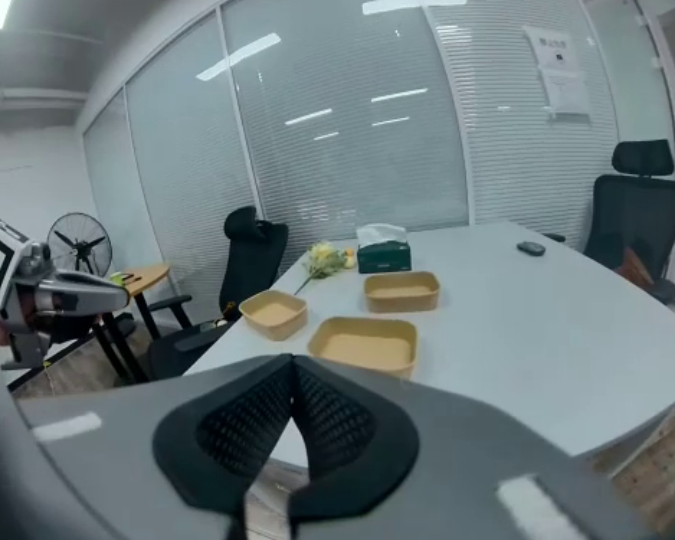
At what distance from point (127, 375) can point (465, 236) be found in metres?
2.322

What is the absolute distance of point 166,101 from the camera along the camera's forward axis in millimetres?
923

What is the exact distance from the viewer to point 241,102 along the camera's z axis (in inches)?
35.71

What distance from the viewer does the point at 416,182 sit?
0.953 meters

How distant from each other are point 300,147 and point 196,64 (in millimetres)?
945

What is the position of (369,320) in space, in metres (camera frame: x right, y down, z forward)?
(0.056, 0.088, 0.381)

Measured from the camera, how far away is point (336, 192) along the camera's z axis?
3.397 ft

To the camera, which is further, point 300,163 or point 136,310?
point 136,310

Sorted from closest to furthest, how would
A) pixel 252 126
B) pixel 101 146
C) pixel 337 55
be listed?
pixel 337 55 < pixel 252 126 < pixel 101 146

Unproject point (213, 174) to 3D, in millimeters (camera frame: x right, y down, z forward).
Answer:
(-732, -573, 1087)

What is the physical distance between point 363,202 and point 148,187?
1.593m

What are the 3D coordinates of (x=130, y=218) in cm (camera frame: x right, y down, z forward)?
(-181.8, -43.4, 134.9)

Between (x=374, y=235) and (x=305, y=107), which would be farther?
(x=305, y=107)

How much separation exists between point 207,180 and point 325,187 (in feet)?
2.468

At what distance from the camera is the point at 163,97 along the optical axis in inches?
35.81

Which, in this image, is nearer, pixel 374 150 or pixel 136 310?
pixel 374 150

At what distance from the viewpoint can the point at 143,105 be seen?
940 mm

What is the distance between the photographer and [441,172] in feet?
3.008

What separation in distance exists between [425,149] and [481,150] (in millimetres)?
264

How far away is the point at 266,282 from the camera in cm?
93.4

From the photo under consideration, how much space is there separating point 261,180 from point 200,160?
460 millimetres

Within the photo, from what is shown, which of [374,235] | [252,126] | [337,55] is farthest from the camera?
[252,126]

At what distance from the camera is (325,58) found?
77.5cm
